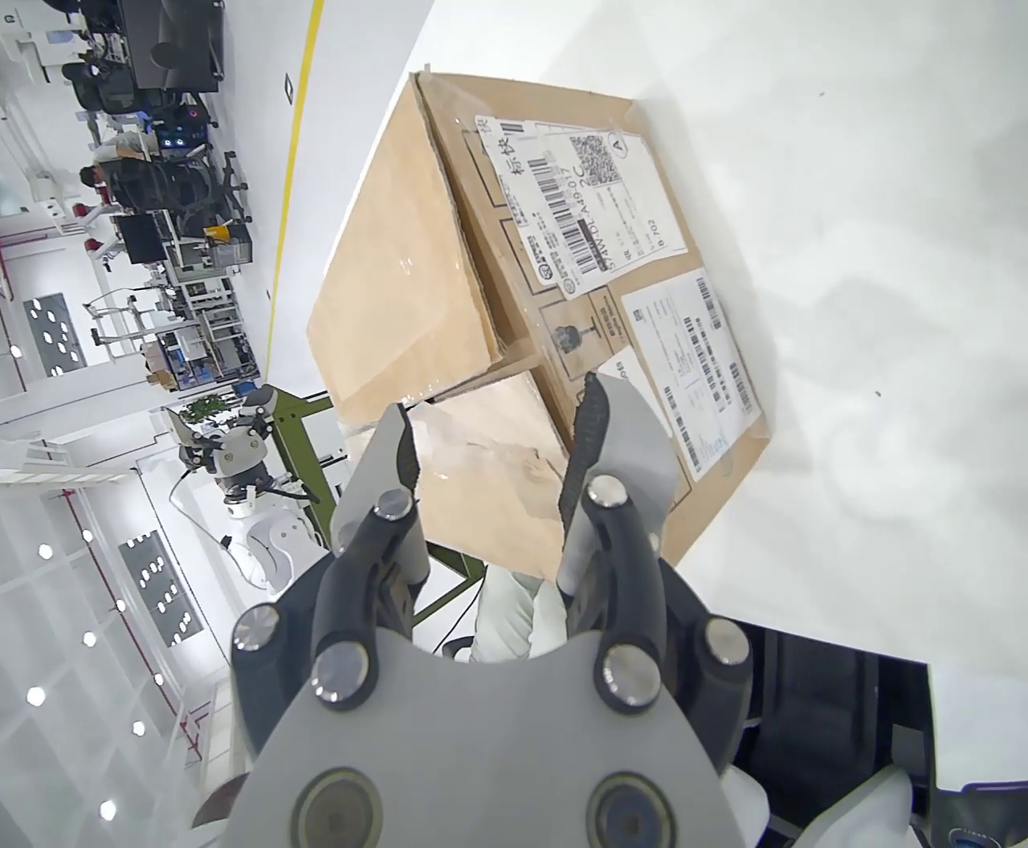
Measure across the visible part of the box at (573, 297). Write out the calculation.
True span ≈ 25.3 cm
Endpoints: (354, 204), (745, 371)
Span in the image = √((745 - 354)² + (371 - 204)²) = 425 px
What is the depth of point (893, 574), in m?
0.213
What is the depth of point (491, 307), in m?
0.153
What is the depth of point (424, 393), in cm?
21.0
